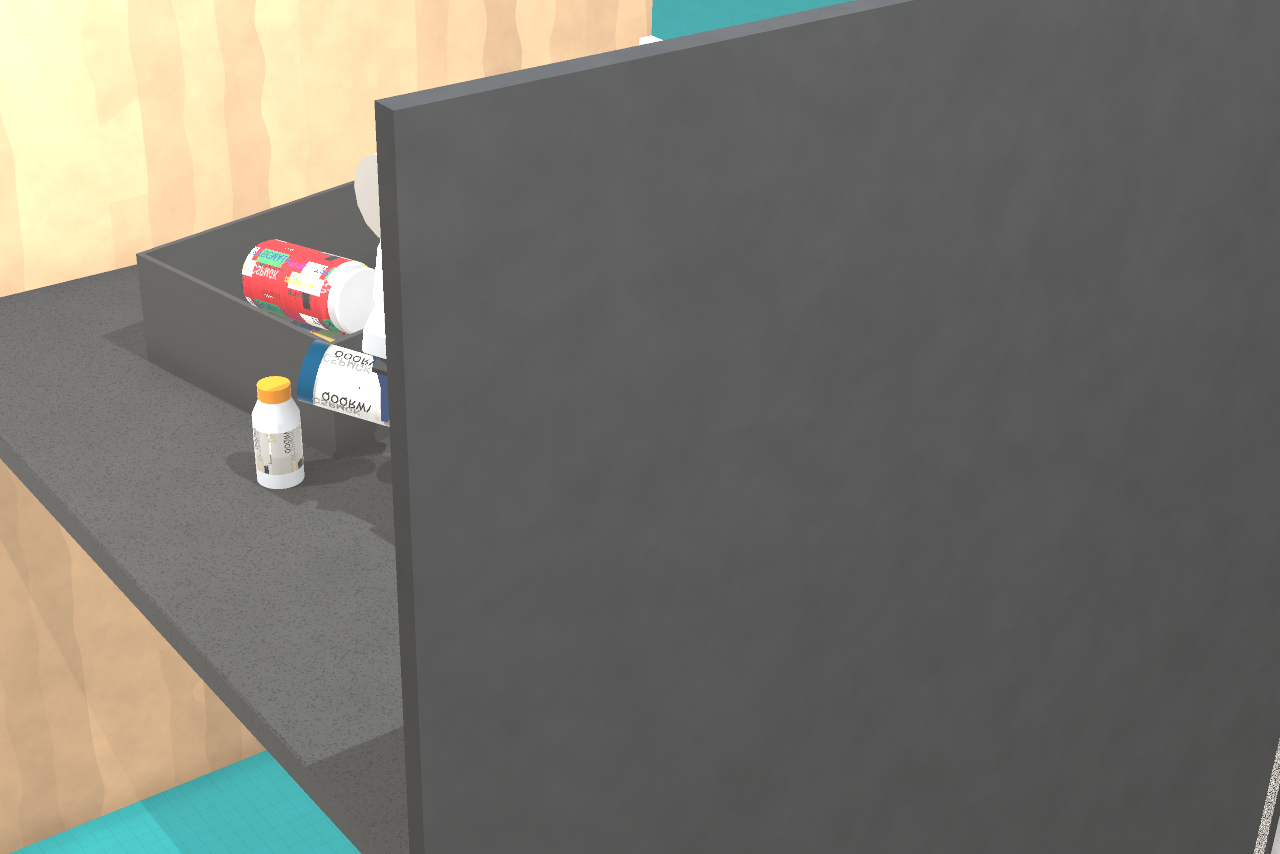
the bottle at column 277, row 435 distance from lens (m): 1.74
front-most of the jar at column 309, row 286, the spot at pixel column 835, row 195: spot at pixel column 835, row 195
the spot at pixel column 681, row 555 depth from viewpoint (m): 1.29
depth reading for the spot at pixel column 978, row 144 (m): 1.31
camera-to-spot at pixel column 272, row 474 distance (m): 1.76
